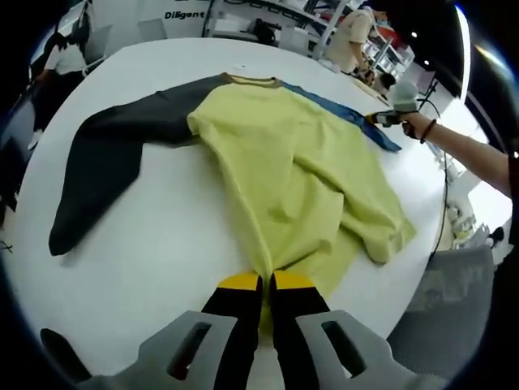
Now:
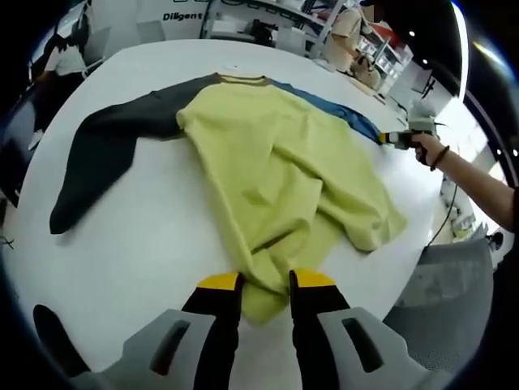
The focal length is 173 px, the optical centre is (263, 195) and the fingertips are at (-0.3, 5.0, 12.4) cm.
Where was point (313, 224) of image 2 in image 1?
[335, 241]
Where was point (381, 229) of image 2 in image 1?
[395, 239]
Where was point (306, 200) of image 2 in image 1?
[330, 216]
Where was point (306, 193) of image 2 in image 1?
[329, 209]
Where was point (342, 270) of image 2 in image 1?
[359, 284]
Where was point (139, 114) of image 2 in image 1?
[145, 117]
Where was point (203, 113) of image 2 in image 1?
[216, 117]
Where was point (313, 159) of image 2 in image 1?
[334, 171]
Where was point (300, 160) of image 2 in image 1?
[322, 172]
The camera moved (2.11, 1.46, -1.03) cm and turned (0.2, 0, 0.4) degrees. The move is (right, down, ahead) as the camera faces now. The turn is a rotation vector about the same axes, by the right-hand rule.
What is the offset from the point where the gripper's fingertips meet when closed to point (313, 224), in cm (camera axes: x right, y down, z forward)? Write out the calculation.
Same point in image 1: (335, 241)
Lens distortion: too large to triangulate
Depth by eye ≈ 16.8 cm
Right of the camera ≈ 5.1 cm
Down from the camera ≈ 3.0 cm
From the fingertips = (right, down, depth) − fingertips = (5.1, 3.0, 16.8) − (-0.3, 5.0, 12.4) = (5.4, -2.0, 4.4) cm
Between the fingers? no
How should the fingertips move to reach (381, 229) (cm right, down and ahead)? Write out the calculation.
Same point in image 1: (395, 239)
Lens distortion: too large to triangulate
Depth by eye ≈ 19.3 cm
Right of the camera ≈ 16.2 cm
Down from the camera ≈ 4.7 cm
From the fingertips = (right, down, depth) − fingertips = (16.2, 4.7, 19.3) − (-0.3, 5.0, 12.4) = (16.5, -0.3, 6.9) cm
Between the fingers? no
